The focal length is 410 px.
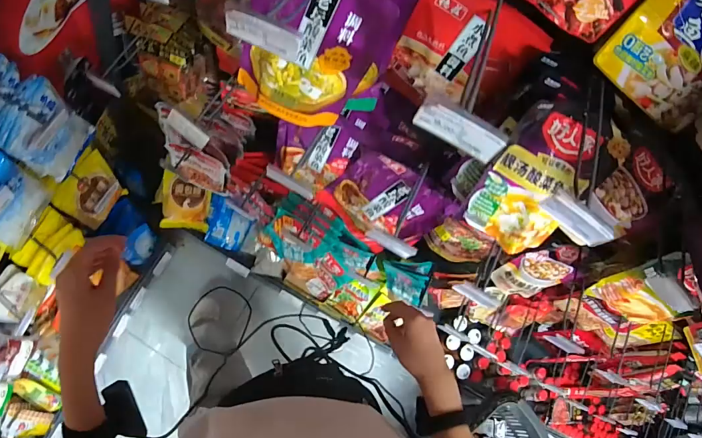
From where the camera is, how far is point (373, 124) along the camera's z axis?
0.75 metres

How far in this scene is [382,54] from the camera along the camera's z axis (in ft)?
1.85

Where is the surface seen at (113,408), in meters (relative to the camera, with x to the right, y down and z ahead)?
(-0.250, 0.207, 0.351)

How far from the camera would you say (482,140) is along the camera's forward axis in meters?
0.35

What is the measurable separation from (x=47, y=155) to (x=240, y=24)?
1.842ft

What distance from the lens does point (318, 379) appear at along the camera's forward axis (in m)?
0.59

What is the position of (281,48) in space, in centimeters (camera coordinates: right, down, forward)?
(-6.2, -16.4, 36.4)

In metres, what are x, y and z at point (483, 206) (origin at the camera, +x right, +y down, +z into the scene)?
(0.203, -0.019, 0.604)

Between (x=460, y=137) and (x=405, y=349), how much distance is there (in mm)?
302

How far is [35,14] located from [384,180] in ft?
3.00

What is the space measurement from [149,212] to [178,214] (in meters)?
0.10

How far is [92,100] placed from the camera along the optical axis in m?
1.15

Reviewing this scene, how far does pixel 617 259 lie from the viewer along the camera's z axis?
0.64 m

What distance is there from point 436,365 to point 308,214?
560 millimetres

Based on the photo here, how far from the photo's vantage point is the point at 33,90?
0.54m

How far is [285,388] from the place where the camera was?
572 millimetres

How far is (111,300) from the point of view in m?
0.34
